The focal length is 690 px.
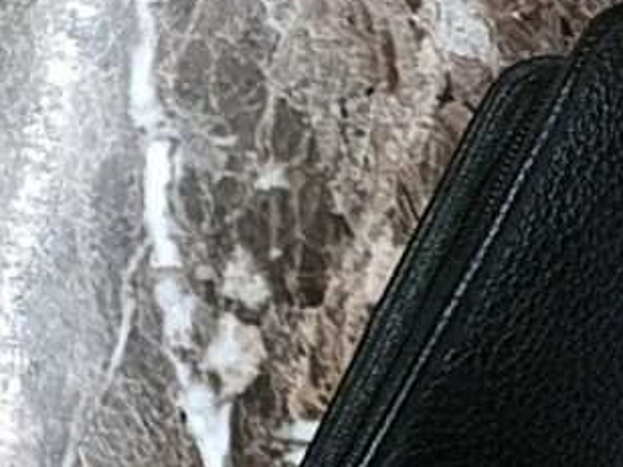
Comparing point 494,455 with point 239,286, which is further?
point 239,286

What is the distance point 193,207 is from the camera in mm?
129

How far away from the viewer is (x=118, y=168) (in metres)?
0.129

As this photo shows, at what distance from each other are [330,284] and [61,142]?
0.059 metres

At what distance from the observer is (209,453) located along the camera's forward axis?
0.124m

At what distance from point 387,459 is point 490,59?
8.7 centimetres

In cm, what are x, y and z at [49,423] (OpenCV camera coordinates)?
(-5.0, 3.5, 12.2)

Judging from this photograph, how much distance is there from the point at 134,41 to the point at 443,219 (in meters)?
0.071

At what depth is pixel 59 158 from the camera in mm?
128

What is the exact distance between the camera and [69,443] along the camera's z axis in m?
0.122

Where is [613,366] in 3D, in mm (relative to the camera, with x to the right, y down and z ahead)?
(46, 20, 98)

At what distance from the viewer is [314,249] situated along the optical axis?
0.131m

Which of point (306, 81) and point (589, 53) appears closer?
point (589, 53)

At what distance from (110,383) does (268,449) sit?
3.2 cm

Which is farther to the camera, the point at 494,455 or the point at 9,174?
the point at 9,174

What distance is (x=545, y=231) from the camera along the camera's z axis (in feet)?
0.323

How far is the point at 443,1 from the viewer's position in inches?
5.51

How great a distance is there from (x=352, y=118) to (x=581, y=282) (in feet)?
0.187

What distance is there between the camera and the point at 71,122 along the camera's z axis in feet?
0.422

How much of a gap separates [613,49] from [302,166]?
0.061 meters

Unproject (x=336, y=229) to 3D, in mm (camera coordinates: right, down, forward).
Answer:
(5, -1, 132)
